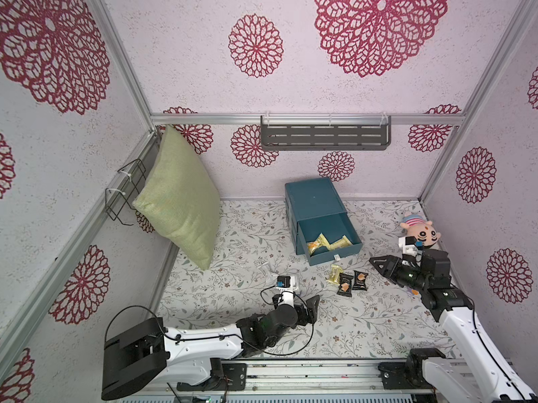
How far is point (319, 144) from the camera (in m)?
0.958
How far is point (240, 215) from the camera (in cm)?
117.6
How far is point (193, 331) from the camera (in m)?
0.507
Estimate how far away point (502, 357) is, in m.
0.458
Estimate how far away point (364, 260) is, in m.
1.026
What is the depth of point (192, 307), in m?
0.901
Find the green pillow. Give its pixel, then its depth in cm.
(188, 214), 86.5 cm
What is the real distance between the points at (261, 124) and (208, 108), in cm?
20.7
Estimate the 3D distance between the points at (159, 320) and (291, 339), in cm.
48.0
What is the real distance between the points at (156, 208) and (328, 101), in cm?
69.5
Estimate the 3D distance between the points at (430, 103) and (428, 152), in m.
0.231
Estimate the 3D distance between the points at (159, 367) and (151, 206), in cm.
46.4
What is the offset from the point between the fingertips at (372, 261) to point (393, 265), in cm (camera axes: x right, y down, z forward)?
2.4, -0.5, -10.6
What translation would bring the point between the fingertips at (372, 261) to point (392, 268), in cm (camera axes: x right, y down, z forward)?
2.1, 0.4, -10.8
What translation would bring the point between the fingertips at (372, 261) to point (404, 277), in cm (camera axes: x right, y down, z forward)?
5.2, 2.8, -11.5
